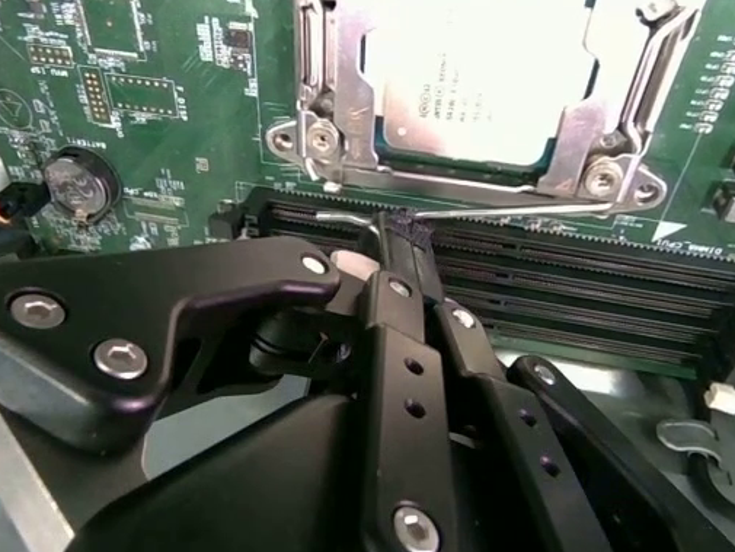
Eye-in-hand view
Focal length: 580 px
| point x=575, y=236 farther than point x=178, y=328 by | 7.3 centimeters |
| line length point x=137, y=41 to point x=726, y=252 | 16.2 centimeters |
| farther object (point x=545, y=509 | point x=726, y=252) | point x=726, y=252 |
| camera-to-point x=2, y=415 distance | 6.7 centimeters |
| depth reading for point x=137, y=41 | 14.7 centimeters |
| point x=620, y=468 z distance from camera | 9.9 centimeters |
